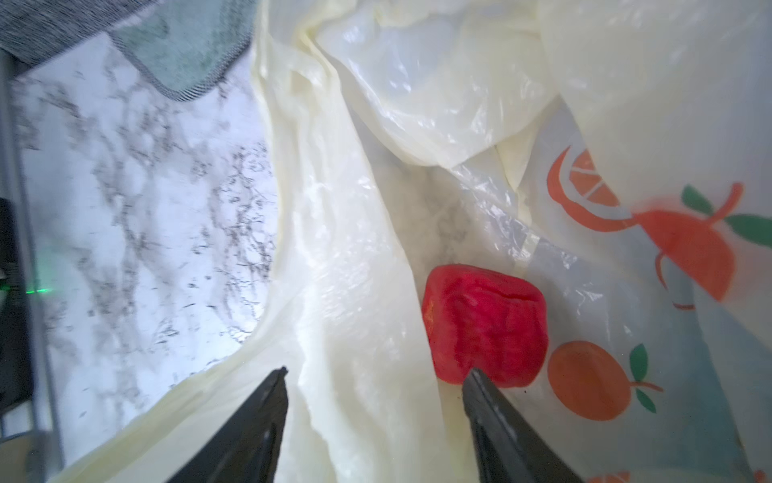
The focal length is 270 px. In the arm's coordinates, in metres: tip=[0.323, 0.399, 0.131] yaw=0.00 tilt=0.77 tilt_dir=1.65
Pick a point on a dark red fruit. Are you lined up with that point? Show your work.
Dark red fruit: pixel (483, 309)
Where the gripper would land, going straight down: (391, 358)
Offset right in the picture ~ 0.054 m
Offset up in the picture ~ 0.030 m
Picture right, in the arm's axes = (cos(yaw), sin(yaw)) = (cos(0.00), sin(0.00)) = (1.000, 0.000)
Picture up, in the arm's axes = (-sin(yaw), cos(yaw)) = (0.000, 1.000)
Move = offset right * picture right + offset up * picture up = 0.054 * (1.000, 0.000) + 0.030 * (0.000, 1.000) = (0.054, 0.030) m
Goal = tip + move = (0.323, 0.399) + (0.054, 0.030) = (0.377, 0.429) m
Length of the move = sqrt(0.054**2 + 0.030**2) = 0.062 m
Lined up (within 0.02 m)? 0.062 >= 0.02, so no
